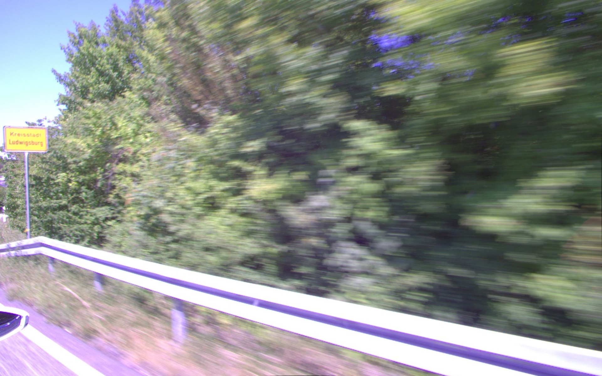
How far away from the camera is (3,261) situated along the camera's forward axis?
6.43m

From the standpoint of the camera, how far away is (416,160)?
264cm

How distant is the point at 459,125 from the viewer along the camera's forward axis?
2458mm

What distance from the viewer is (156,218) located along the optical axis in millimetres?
5653

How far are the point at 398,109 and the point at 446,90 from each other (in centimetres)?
200

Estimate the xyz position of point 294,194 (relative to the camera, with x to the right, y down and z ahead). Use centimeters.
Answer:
(-8, 1, 337)

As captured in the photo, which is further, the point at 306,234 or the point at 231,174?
the point at 231,174

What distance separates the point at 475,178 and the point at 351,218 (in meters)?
1.39

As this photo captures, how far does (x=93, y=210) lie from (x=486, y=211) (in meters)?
9.36

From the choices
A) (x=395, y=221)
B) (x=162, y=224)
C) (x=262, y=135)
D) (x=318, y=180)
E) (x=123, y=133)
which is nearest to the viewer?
(x=395, y=221)

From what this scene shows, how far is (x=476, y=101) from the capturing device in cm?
202

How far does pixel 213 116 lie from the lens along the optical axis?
598 centimetres

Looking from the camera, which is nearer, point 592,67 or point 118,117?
point 592,67

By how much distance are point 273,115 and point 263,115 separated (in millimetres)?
647

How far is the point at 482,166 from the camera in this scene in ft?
10.4

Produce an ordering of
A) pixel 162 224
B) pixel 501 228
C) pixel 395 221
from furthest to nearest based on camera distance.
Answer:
pixel 162 224, pixel 395 221, pixel 501 228

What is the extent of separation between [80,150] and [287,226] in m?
7.56

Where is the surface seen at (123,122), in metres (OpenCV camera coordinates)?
(-5.13, -1.98, 8.86)

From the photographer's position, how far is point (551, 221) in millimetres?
2213

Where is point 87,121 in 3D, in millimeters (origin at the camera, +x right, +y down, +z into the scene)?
(-5327, -1744, 7682)

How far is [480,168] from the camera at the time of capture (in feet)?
9.93

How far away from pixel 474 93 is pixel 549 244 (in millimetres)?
1219

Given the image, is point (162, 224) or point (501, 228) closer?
point (501, 228)
